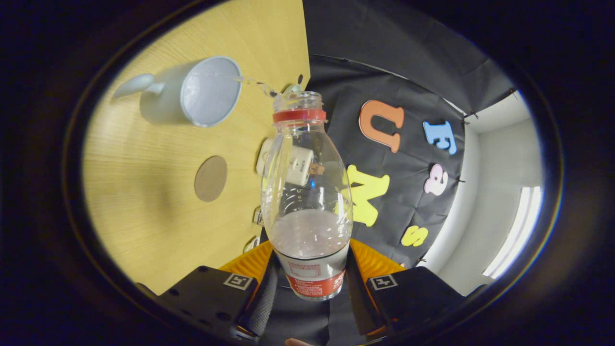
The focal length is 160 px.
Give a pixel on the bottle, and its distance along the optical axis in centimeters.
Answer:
(307, 201), 8.5 centimeters

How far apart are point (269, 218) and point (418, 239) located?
132.8 centimetres

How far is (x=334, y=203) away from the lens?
0.088m

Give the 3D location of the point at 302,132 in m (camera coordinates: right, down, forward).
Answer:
(-0.006, -0.030, 0.086)

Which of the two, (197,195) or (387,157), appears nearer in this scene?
(197,195)

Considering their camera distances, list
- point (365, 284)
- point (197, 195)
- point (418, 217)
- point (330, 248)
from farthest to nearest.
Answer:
point (418, 217) → point (197, 195) → point (330, 248) → point (365, 284)

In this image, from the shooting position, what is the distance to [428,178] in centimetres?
89.6

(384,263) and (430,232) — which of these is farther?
(430,232)

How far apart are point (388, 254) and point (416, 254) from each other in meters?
0.336

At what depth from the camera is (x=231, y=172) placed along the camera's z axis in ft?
1.286

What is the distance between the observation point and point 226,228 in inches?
16.52

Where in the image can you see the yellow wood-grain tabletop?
(144,201)

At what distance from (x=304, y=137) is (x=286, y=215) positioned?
5.2 cm

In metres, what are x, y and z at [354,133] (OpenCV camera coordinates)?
(0.235, -0.291, 0.822)

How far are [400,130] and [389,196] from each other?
48.2cm

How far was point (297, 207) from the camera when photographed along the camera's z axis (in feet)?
0.281

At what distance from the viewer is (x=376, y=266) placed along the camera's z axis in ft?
0.275

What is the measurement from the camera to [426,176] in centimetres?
89.5

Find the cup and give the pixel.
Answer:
(192, 93)

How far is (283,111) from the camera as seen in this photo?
0.081m
